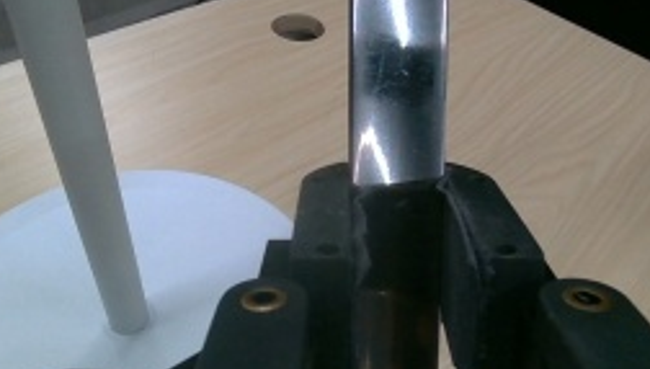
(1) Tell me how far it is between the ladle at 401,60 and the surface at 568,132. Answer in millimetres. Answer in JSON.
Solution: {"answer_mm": 392}
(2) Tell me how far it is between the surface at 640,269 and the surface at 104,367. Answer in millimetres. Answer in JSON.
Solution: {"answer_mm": 316}
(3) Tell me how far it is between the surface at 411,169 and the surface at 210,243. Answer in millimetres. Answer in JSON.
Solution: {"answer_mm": 244}
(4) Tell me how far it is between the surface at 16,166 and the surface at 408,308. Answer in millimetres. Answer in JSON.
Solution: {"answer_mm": 339}
